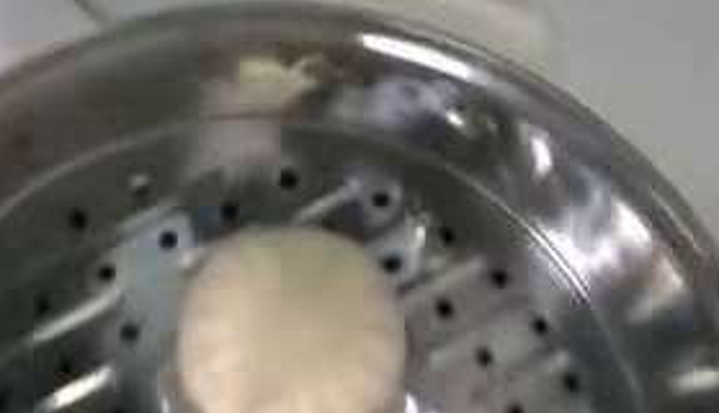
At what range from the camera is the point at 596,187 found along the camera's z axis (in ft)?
0.861

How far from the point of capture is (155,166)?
30.1 centimetres

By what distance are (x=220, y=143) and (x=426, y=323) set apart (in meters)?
0.098

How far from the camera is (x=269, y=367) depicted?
0.256 metres

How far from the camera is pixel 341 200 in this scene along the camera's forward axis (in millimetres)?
309

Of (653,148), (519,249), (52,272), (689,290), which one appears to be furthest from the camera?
(653,148)

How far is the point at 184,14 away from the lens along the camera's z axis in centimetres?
24.5

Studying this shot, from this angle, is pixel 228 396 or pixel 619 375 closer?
pixel 228 396

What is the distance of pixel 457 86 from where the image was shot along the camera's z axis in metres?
0.265

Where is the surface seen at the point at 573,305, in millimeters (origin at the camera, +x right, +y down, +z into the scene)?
(77, 36, 310)

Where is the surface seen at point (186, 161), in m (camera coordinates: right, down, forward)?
(-0.062, -0.016, 0.304)

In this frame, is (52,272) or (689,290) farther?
(52,272)

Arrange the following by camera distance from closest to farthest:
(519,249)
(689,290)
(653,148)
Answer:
(689,290) → (519,249) → (653,148)

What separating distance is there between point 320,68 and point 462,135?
5.3 centimetres

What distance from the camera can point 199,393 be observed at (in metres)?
0.264

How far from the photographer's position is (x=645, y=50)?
52.9cm

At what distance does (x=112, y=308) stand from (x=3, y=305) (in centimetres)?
3.7

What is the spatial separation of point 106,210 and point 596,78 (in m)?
0.326

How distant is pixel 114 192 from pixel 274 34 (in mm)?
89

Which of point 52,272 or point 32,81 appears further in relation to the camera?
point 52,272

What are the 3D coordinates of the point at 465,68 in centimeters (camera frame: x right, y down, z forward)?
(3.0, -4.0, 25.8)

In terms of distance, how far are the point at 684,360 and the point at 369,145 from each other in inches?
5.04

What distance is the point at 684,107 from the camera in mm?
524
